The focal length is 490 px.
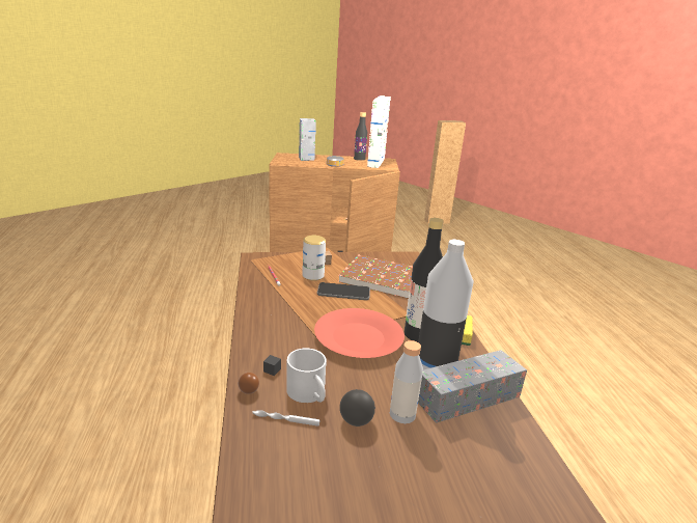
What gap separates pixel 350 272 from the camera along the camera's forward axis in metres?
1.475

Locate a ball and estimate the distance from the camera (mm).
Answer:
[248,383], 966 mm

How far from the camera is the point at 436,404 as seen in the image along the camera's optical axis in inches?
37.33

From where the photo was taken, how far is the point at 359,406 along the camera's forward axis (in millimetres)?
900

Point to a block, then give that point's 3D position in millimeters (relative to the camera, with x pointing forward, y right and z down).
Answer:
(272, 365), at (1038, -162, 222)

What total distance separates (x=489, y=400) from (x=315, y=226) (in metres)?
1.601

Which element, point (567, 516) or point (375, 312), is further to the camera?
point (375, 312)

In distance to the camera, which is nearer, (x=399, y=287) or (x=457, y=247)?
(x=457, y=247)

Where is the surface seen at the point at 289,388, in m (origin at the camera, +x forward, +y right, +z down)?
(0.982, -0.118, 0.255)

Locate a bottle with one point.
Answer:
(445, 308)

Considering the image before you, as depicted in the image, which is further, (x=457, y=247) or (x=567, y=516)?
(x=457, y=247)

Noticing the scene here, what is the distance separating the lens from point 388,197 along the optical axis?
2.368 metres

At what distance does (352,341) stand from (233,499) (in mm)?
488

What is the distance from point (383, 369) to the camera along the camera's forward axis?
3.598ft

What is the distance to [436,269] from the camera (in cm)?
99.1

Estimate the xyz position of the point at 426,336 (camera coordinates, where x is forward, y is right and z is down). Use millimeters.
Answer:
(1032, 161, 155)

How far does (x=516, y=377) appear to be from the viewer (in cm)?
101.4

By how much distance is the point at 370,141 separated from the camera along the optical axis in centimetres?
235.4

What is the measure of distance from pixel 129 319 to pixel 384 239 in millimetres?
1429

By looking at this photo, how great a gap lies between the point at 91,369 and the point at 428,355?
1784 millimetres
